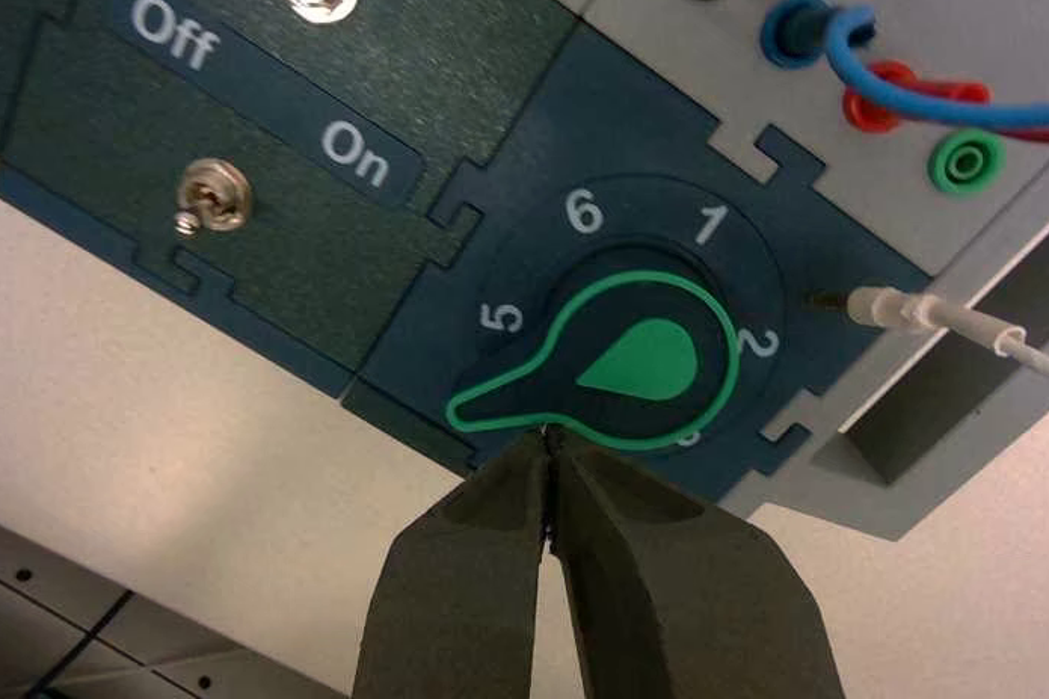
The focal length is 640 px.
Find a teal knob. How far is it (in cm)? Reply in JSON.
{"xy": [642, 358], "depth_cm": 13.6}
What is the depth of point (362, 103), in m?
0.141
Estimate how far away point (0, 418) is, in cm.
28.5
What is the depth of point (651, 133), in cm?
13.8
